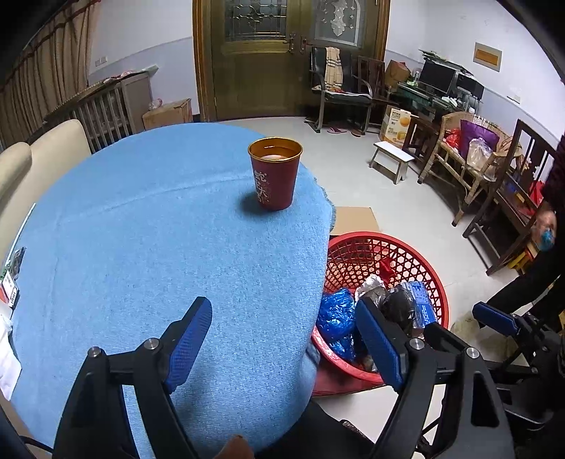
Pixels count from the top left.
Could a parallel gripper set to 4 centimeters close around the red paper cup? Answer: No.
What's the range from the camera to the cardboard box near 177,112? Use cm. Answer: 156.0
What's the z-distance of the red paper cup from the camera? Use cm. Answer: 24.9
Taking depth into account, what's the distance between the red paper cup near 271,177 and the cardboard box near 177,112? Use cm. Answer: 195.7
